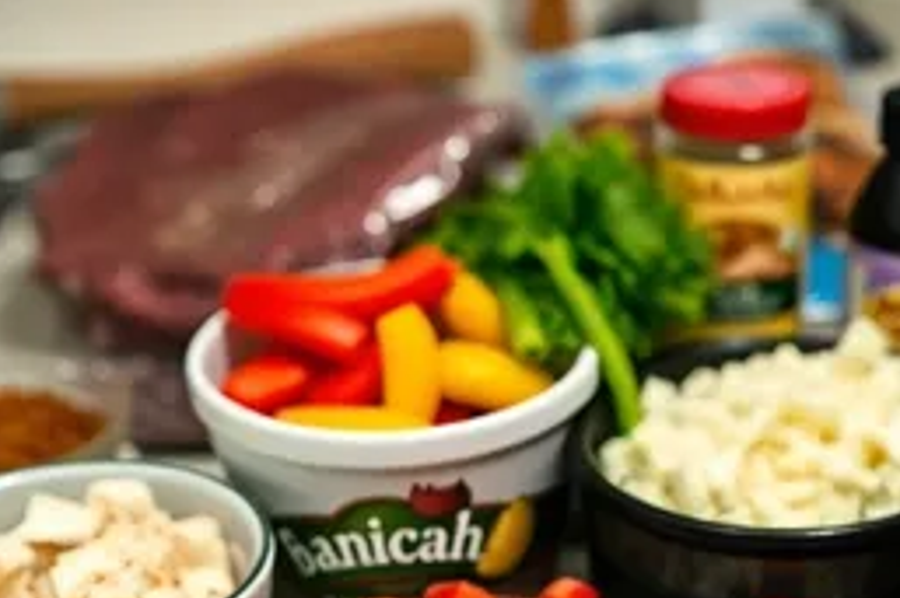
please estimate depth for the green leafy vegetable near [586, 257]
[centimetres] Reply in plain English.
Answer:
The range from the camera to the green leafy vegetable near [586, 257] is 119 cm.
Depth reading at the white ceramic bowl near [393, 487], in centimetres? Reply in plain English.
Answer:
In this image, the depth of the white ceramic bowl near [393, 487] is roughly 112 cm.
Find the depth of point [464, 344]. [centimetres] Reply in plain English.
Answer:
The camera's distance to point [464, 344] comes out to 117 cm.
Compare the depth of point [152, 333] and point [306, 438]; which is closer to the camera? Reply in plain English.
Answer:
Between point [306, 438] and point [152, 333], the nearer to the camera turns out to be point [306, 438].
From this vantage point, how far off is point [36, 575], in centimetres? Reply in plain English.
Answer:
Point [36, 575] lies at roughly 107 cm from the camera.
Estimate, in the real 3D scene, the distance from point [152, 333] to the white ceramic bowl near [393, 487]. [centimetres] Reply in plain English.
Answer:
The straight-line distance between point [152, 333] and the white ceramic bowl near [393, 487] is 22 cm.
